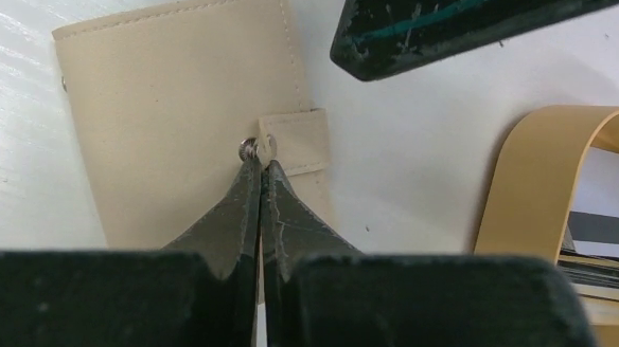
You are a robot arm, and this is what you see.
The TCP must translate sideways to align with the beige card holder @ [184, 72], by 0.9 inches left.
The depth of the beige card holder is 5.7 inches.
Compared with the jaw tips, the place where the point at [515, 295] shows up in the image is lower.
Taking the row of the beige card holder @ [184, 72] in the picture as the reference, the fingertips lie below it.
